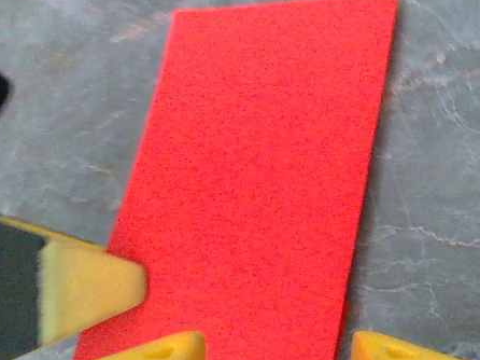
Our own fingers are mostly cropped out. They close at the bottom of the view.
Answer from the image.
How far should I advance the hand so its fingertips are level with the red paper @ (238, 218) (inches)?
2.7
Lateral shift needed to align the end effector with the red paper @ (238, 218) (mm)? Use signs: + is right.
-15
